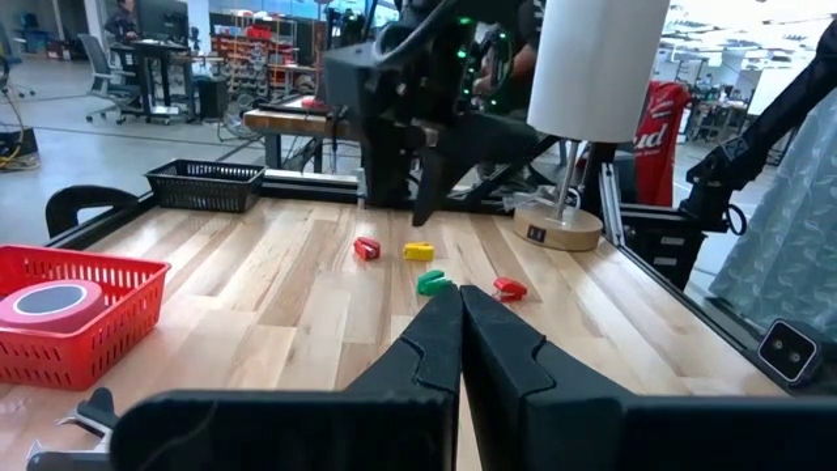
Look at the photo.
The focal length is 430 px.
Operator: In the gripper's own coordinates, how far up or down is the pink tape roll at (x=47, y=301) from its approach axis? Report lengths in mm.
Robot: Move the gripper 96 millimeters down.
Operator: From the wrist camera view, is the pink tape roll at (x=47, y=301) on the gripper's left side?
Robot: Yes.
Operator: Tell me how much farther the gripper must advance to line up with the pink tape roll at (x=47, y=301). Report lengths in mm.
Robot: I'd say 182 millimeters.
